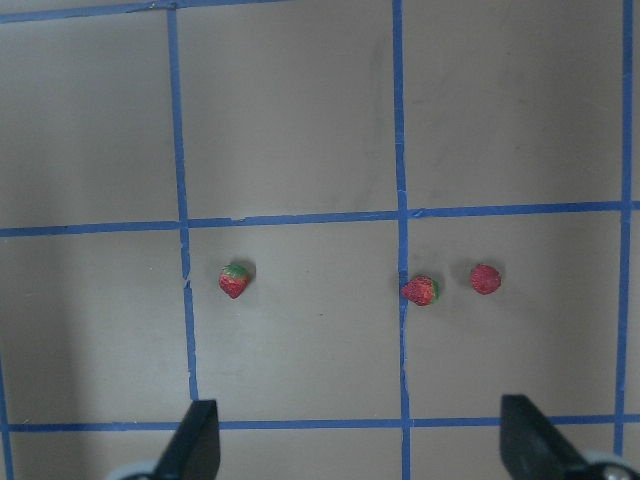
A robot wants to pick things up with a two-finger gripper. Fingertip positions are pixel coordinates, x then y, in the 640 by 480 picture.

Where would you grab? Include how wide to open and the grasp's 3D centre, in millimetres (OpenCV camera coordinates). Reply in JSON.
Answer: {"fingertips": [[418, 265], [420, 311]], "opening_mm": 50, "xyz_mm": [106, 51, 503]}

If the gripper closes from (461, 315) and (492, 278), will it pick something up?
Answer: No

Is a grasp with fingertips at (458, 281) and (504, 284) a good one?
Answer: Yes

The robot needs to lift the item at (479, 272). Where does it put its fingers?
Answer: [[468, 297], [496, 257]]

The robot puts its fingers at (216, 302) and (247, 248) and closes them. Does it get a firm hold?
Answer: Yes

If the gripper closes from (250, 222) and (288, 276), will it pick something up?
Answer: No

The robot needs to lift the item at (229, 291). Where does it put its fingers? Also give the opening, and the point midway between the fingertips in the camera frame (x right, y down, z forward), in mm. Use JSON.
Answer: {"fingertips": [[221, 259], [251, 297]], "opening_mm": 53, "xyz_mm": [-93, 41, 513]}

